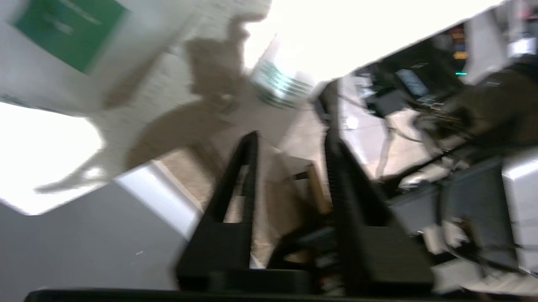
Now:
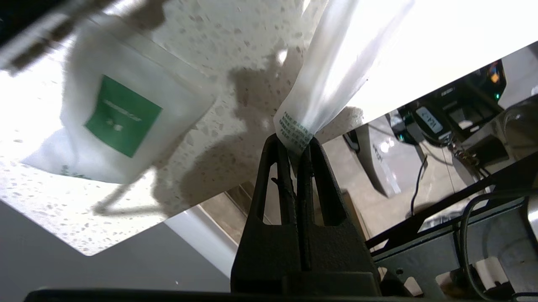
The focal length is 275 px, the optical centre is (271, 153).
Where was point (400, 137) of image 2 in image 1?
[371, 108]
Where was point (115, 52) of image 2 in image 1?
out of view
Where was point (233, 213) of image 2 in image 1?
[202, 179]
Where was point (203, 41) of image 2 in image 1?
out of view
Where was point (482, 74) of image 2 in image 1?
[450, 50]
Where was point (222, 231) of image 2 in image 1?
[189, 197]
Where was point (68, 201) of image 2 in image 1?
[0, 144]
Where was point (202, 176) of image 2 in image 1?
[177, 117]
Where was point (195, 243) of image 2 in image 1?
[160, 210]
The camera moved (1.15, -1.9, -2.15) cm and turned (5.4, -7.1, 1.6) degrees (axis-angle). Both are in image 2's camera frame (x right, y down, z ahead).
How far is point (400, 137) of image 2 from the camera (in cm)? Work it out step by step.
In image 1: (371, 108)
Lens distortion: small
Corrected for the turn = (371, 108) rotated by (-5.4, 7.1, -1.6) degrees = (409, 129)
Shift in x = 409 - 400 = 9 px, too small to triangulate
Depth by eye ≈ 89.7 cm
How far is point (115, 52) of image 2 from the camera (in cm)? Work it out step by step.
In image 1: out of view, so can't triangulate
Depth by eye ≈ 12.7 cm
